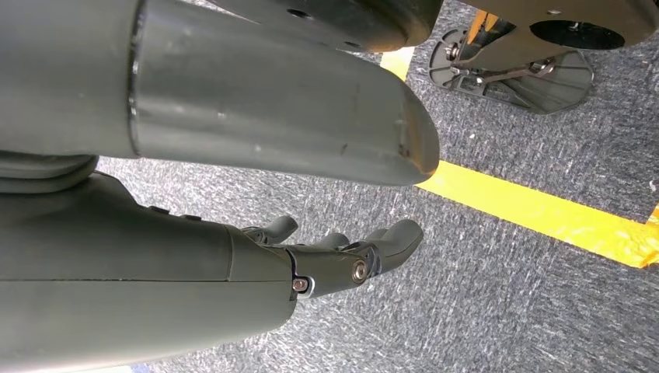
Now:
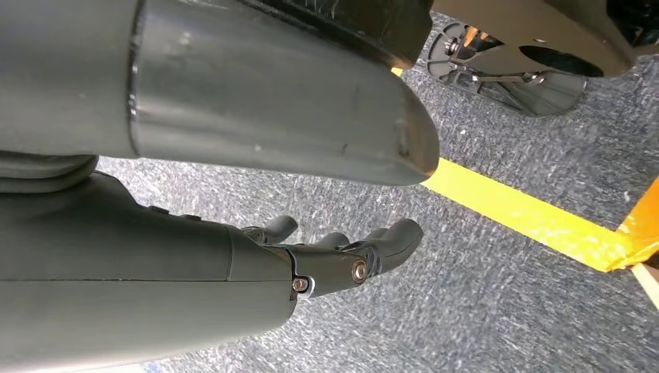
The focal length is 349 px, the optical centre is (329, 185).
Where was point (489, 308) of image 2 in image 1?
[518, 316]
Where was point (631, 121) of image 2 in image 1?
[646, 109]
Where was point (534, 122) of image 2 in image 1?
[544, 119]
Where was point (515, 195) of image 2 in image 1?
[533, 195]
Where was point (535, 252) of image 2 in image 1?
[561, 253]
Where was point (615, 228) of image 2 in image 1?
[644, 221]
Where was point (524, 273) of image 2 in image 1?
[553, 275]
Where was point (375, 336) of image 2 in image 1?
[400, 355]
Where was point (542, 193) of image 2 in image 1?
[561, 191]
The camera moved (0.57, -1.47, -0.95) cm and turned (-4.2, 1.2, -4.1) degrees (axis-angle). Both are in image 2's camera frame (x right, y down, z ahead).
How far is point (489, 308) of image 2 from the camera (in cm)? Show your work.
In image 1: (518, 316)
Lens distortion: small
With the camera's turn undone = (518, 316) rotated by (4.2, -1.2, 4.1) degrees = (495, 299)
Disparity in y = 299 - 308 = -9 px, too small to triangulate
Depth by eye ≈ 46.1 cm
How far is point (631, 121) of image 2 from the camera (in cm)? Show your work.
In image 1: (646, 109)
Lens distortion: small
With the camera's turn undone = (646, 109) rotated by (4.2, -1.2, 4.1) degrees = (643, 106)
Disparity in y = 106 - 121 = -15 px
Pixels from centre = 106 - 185 = -79 px
Depth = (focal length · move down - pixels from centre · move ahead) / disparity = (349 · (-1.47) - (-79) · (-0.95)) / (-15) = (-513.03 - 75.05) / (-15) = -588.08 / (-15) = 39.2 cm
